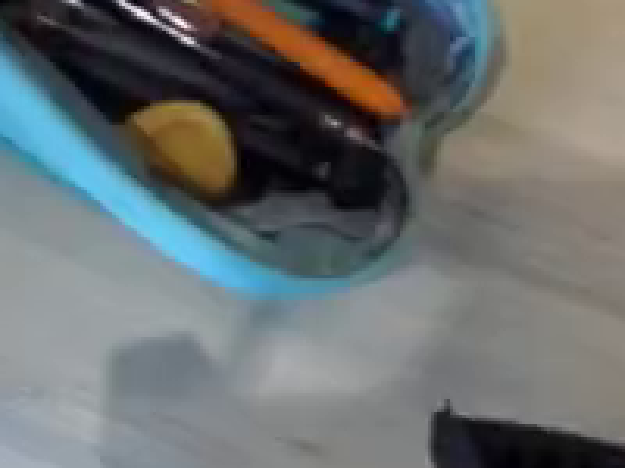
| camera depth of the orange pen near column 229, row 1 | 0.33 m |
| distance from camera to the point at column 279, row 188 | 0.35 m |
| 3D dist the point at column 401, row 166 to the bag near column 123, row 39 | 0.09 m |
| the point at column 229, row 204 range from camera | 0.34 m |
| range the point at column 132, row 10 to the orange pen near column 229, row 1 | 0.03 m |
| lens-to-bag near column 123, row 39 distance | 0.34 m |
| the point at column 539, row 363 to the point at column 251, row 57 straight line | 0.13 m |
